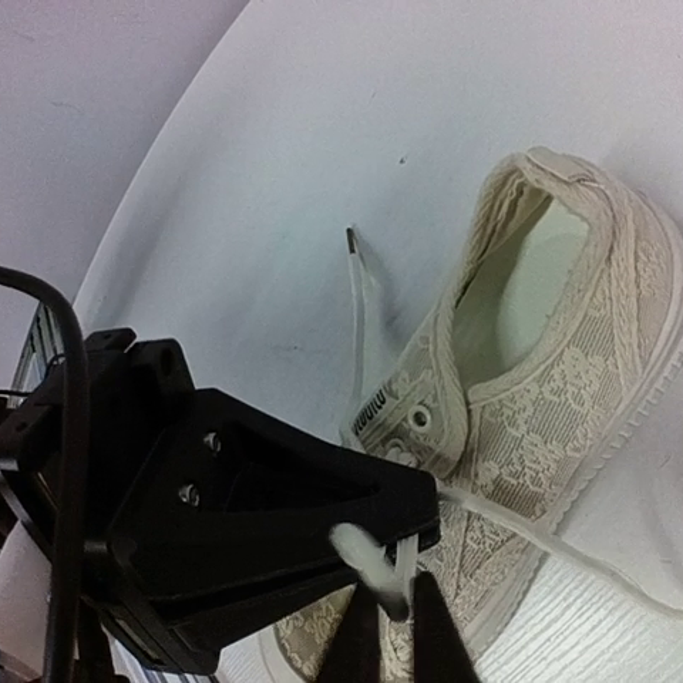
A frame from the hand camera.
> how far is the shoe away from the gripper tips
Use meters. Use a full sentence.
The gap from the gripper tips to the shoe is around 0.071 meters.
